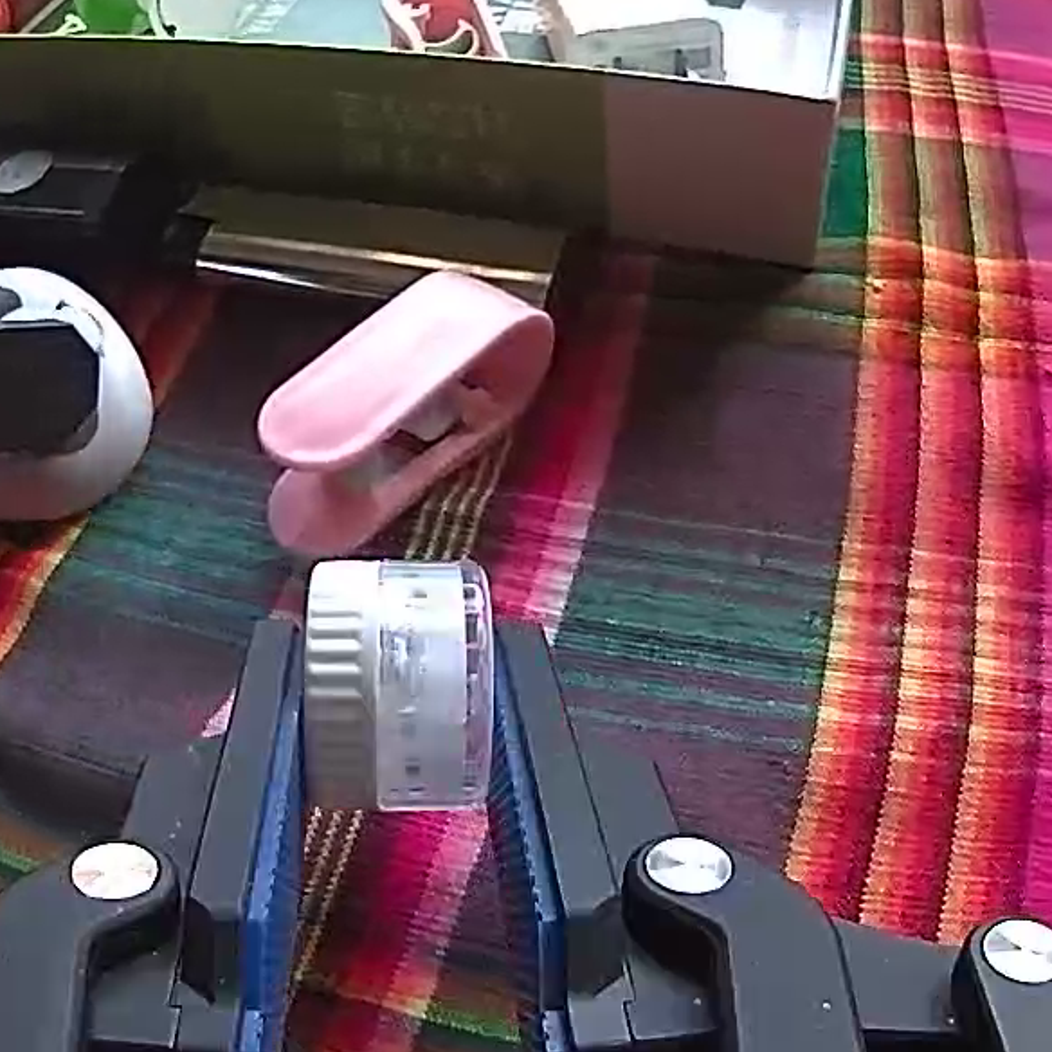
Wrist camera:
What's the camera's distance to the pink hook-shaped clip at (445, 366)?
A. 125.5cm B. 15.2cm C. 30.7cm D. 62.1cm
B.

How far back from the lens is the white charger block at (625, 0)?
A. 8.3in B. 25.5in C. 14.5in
A.

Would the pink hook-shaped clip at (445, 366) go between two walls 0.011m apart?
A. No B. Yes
A.

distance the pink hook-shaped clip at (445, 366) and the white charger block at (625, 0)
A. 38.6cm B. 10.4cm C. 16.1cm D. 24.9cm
B.

